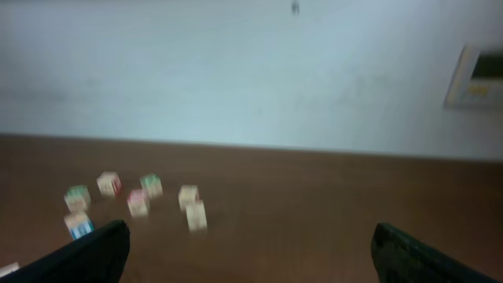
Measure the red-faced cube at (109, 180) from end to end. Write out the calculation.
Actual size ≈ 4.7 cm
Edges: (109, 172), (109, 195)
Apparent size = 195 - 172 = 23 px
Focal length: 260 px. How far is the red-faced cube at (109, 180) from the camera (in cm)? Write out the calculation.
Distance = focal length × actual size / apparent size = 260 × 4.7 / 23 = 53.1 cm
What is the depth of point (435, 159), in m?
0.625
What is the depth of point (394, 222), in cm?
44.7
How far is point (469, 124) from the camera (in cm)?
58.5
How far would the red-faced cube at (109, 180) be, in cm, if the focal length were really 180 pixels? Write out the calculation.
Distance = focal length × actual size / apparent size = 180 × 4.7 / 23 = 36.8 cm
